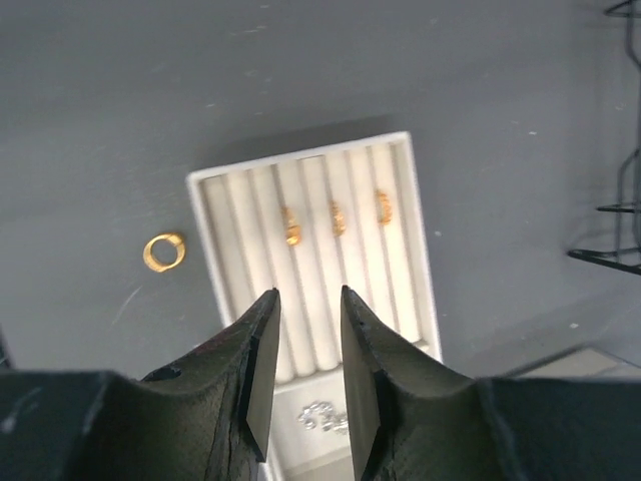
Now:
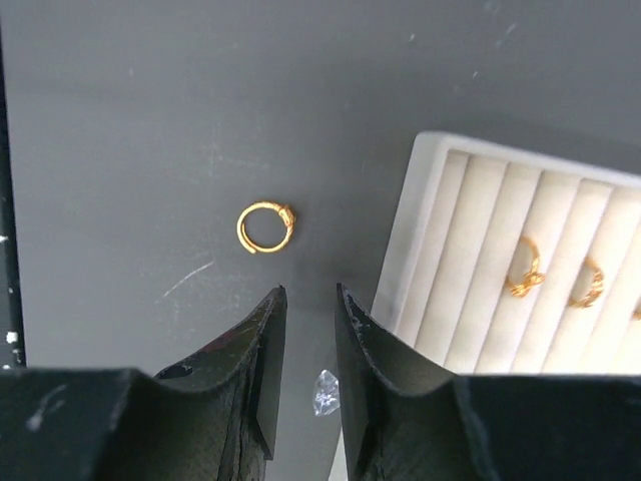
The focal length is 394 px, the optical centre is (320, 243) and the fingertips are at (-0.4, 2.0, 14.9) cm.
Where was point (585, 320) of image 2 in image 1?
[351, 239]
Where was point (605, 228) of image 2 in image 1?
[330, 181]
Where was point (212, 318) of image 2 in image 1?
[153, 326]
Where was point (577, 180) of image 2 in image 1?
[295, 162]
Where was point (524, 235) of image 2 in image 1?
[284, 207]
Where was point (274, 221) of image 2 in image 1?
[169, 245]
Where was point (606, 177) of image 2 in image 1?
[313, 152]
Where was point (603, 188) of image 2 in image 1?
[316, 159]
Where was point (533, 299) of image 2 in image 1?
[310, 241]
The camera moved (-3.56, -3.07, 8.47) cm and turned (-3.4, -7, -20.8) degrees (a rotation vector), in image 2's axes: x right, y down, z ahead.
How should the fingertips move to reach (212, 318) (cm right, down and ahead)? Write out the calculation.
Same point in image 1: (153, 326)
Lens distortion: small
Without the rotation = (153, 326) rotated by (3.4, 7, 20.8) degrees = (194, 246)
Shift in y = 246 − 318 = -72 px
Pixels from centre = 246 − 243 = 3 px
Depth = (focal length × move down − pixels from centre × move ahead) ÷ shift = (394 × (-3.07) − 3 × 8.47) ÷ (-72) = (-1209.58 − 25.41) ÷ (-72) = -1234.99 ÷ (-72) = 17.2 cm
Right of the camera = (x − centre x) × depth ÷ focal length = (212 − 320) × 17.2 ÷ 394 = -4.7 cm
Down from the camera = (y − centre y) × depth ÷ focal length = (318 − 243) × 17.2 ÷ 394 = 3.3 cm
Offset = (right, down, depth) − fingertips = (-4.7, 3.3, 17.2) − (-0.4, 2.0, 14.9) = (-4.3, 1.3, 2.3) cm
Would the fingertips close on that exact spot? no
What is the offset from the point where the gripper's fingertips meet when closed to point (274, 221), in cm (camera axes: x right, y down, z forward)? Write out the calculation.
Same point in image 1: (169, 245)
Lens distortion: small
Without the rotation = (169, 245) rotated by (3.4, 7, 20.8) degrees = (233, 179)
Shift in y = 179 − 221 = -42 px
Pixels from centre = 179 − 243 = -64 px
Depth = (focal length × move down − pixels from centre × move ahead) ÷ shift = (394 × (-3.07) − (-64) × 8.47) ÷ (-42) = (-1209.58 − (-542.08)) ÷ (-42) = -667.5 ÷ (-42) = 15.9 cm
Right of the camera = (x − centre x) × depth ÷ focal length = (274 − 320) × 15.9 ÷ 394 = -1.9 cm
Down from the camera = (y − centre y) × depth ÷ focal length = (221 − 243) × 15.9 ÷ 394 = -0.9 cm
Offset = (right, down, depth) − fingertips = (-1.9, -0.9, 15.9) − (-0.4, 2.0, 14.9) = (-1.5, -2.9, 1.0) cm
Would the fingertips close on that exact spot? no
